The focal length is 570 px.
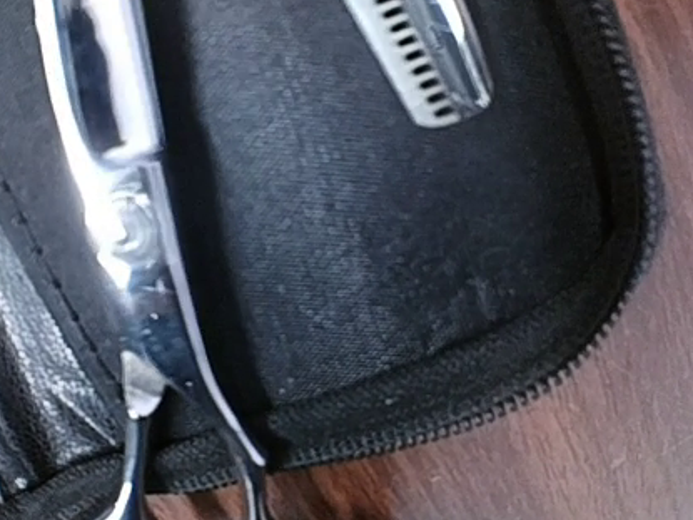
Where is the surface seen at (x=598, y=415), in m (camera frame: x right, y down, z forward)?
(0.044, 0.027, 0.091)

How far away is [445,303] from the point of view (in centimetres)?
7.4

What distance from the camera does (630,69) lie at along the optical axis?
64mm

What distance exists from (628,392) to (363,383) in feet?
0.163

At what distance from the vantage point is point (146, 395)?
7.3 centimetres

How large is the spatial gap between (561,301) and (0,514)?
9.6 centimetres

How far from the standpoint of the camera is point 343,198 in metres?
0.070

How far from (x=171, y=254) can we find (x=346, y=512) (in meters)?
0.056

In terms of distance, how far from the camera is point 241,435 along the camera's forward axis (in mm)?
76

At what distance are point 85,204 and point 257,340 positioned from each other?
29mm

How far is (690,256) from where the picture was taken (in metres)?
0.083

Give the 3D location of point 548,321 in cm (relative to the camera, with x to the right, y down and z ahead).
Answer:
(2.7, 0.8, 7.3)

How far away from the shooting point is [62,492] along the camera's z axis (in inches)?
3.06

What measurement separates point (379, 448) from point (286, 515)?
3.0cm

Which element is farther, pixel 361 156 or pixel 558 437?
pixel 558 437

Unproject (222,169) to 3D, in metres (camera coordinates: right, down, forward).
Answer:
(-0.015, -0.011, 0.068)

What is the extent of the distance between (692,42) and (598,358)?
54mm

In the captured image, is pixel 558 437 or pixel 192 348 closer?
pixel 192 348

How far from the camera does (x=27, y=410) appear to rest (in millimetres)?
77

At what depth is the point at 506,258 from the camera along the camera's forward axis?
7.3cm
